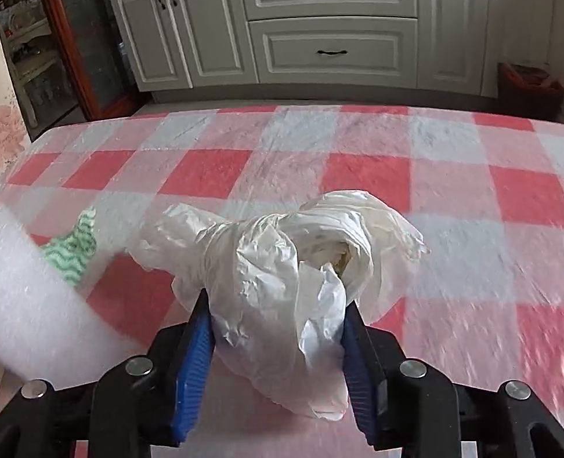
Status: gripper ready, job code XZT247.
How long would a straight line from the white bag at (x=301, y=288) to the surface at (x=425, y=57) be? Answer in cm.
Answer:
149.5
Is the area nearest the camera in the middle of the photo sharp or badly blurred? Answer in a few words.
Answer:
Fairly sharp
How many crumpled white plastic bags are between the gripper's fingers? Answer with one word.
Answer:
One
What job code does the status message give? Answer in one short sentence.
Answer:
The job code is XZT247.
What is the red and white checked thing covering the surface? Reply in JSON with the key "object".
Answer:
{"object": "tablecloth"}
